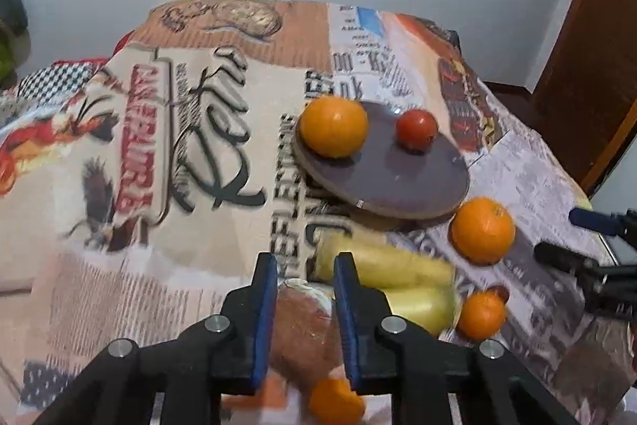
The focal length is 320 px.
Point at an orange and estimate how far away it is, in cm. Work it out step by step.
Position in the image: (331, 124)
Opposite edges: (299, 118), (366, 135)
Span in pixels = √((366 - 299)² + (135 - 118)²) = 69 px
Physical span ≈ 6.7 cm
Depth = focal length · physical span / span in pixels = 320 · 6.7 / 69 = 31.1 cm
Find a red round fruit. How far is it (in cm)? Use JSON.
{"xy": [416, 129], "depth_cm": 33.7}
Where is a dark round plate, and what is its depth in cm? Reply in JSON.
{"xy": [392, 181], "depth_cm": 31.6}
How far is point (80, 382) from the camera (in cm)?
4.7
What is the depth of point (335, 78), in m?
0.464
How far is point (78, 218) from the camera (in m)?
0.227
